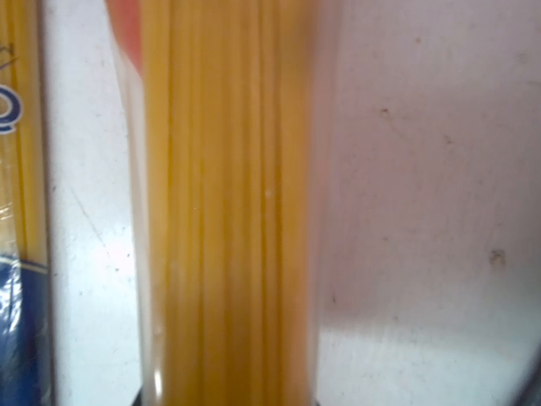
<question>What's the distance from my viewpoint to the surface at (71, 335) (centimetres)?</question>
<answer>~13.2 cm</answer>
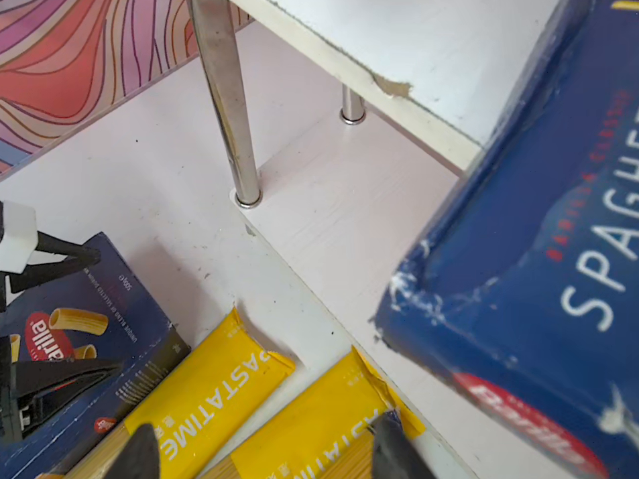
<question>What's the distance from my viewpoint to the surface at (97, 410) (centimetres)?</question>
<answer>~39.1 cm</answer>
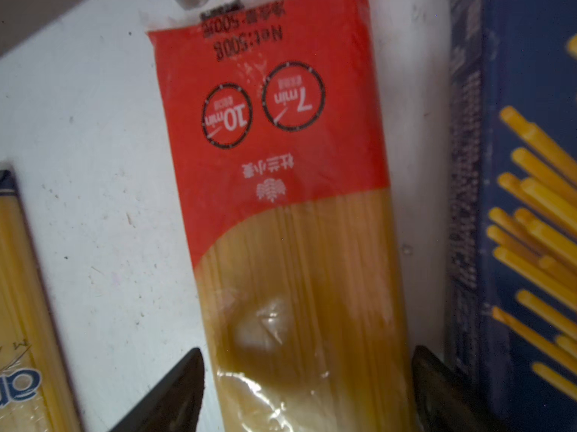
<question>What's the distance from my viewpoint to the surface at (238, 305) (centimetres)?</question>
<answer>~9.8 cm</answer>
